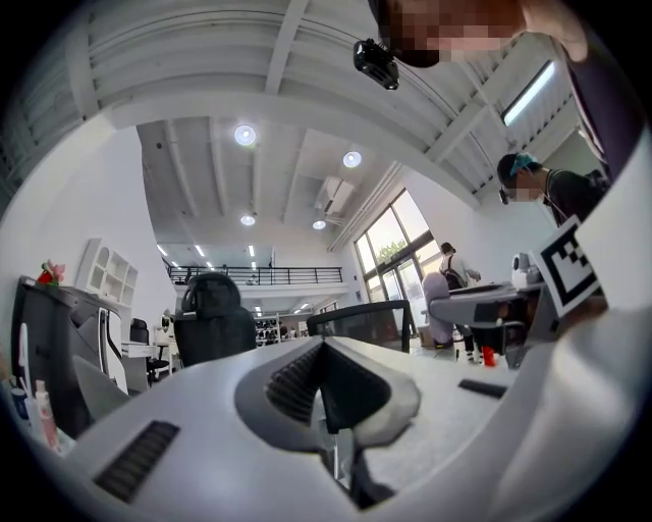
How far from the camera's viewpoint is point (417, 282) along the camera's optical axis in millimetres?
4126

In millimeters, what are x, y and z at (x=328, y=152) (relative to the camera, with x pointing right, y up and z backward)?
(134, 3446, -4275)

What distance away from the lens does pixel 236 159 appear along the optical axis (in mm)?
3897

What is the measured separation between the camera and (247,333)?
0.448 m

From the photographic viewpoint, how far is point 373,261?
224.98 inches

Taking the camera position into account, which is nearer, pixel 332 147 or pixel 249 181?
pixel 332 147

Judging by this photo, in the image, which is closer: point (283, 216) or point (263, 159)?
point (263, 159)

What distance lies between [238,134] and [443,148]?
3.860 meters

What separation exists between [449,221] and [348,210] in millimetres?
3734

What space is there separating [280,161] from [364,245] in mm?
4344

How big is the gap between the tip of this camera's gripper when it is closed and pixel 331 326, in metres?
0.564

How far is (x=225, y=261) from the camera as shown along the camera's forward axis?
5370 mm

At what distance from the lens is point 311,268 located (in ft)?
20.686

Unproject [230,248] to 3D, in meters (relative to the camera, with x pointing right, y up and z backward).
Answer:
(-3.616, 0.513, -5.430)

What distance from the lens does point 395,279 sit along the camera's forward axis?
485.3 centimetres

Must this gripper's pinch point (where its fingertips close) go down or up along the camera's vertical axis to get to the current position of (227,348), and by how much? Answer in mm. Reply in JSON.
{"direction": "down", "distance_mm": 252}

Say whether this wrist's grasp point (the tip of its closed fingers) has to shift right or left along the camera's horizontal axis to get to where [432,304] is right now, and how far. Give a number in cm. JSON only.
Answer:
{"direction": "right", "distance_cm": 11.9}

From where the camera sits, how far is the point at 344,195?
5115mm

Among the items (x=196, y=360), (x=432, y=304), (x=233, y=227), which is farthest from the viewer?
(x=233, y=227)

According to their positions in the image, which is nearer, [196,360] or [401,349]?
[196,360]

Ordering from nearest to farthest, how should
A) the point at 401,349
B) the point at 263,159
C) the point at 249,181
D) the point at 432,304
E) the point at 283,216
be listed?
the point at 432,304 < the point at 401,349 < the point at 263,159 < the point at 249,181 < the point at 283,216

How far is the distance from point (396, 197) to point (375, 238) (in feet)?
5.491

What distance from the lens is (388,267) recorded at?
505.8 centimetres

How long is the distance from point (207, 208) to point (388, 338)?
7011mm

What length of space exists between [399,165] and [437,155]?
290.2 centimetres

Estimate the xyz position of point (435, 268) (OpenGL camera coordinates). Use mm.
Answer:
(2974, -192, -3608)

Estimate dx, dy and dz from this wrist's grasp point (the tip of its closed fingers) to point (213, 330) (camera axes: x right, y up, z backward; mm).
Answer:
(-413, -201, -356)
